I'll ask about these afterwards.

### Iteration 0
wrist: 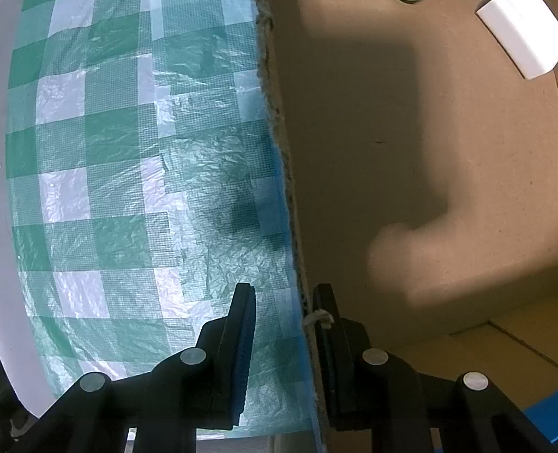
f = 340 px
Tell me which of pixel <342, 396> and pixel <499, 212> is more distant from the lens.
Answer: pixel <499, 212>
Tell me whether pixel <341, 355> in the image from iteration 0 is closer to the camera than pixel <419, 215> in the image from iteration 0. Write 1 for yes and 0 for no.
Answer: 1

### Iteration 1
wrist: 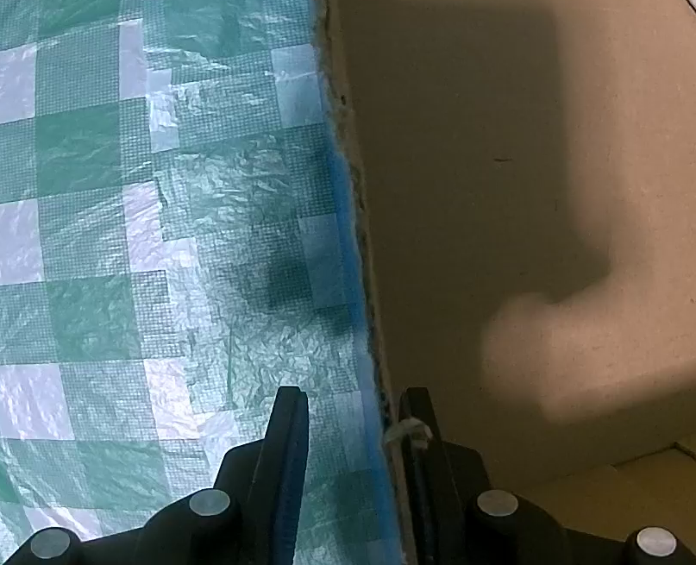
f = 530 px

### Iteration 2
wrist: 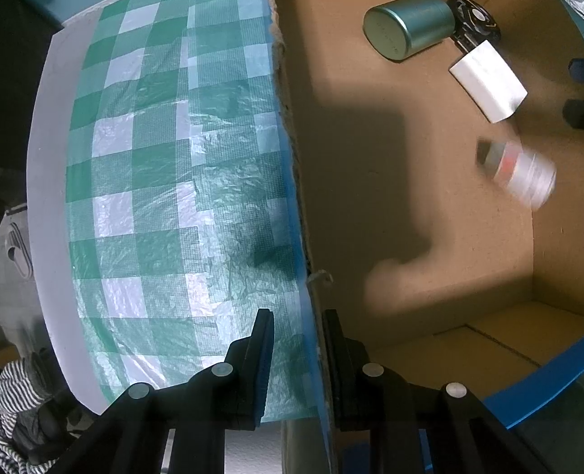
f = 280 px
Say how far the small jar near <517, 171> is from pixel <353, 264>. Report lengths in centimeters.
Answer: 14.3 cm
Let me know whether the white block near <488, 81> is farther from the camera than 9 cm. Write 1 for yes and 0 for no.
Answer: 1
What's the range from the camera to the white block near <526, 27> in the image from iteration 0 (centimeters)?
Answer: 13.4 cm
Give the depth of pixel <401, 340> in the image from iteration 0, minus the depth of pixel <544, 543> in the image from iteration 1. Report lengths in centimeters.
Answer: 11.4 cm
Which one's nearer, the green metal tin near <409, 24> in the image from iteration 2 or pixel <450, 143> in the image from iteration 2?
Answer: the green metal tin near <409, 24> in the image from iteration 2
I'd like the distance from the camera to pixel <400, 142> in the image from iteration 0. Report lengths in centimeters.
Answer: 16.7 cm
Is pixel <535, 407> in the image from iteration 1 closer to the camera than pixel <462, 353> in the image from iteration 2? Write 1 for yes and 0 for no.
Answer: 0
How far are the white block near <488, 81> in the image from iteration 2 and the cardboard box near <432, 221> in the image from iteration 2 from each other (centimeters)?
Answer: 12.3 cm
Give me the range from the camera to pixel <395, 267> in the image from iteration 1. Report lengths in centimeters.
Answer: 16.9 cm
